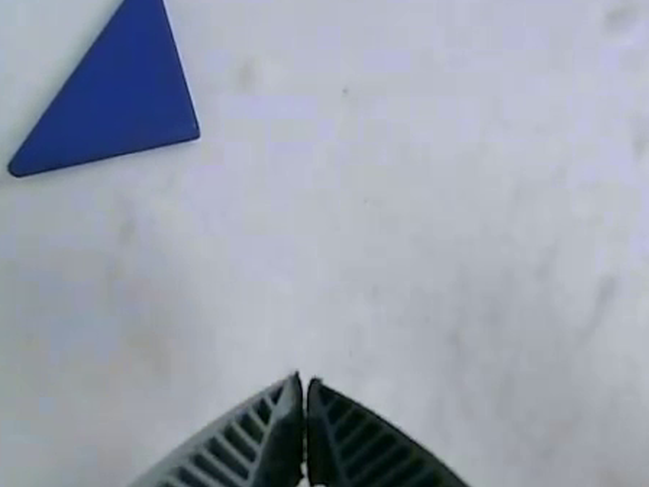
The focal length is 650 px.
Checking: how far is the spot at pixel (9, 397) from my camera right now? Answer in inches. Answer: The camera is 6.3 in from the spot at pixel (9, 397).
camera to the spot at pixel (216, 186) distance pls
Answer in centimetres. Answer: Its depth is about 17.7 cm.
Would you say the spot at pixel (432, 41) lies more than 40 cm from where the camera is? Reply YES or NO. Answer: NO
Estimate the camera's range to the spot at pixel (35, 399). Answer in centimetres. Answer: The spot at pixel (35, 399) sits about 16.0 cm away.
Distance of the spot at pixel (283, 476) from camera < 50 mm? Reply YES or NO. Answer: NO
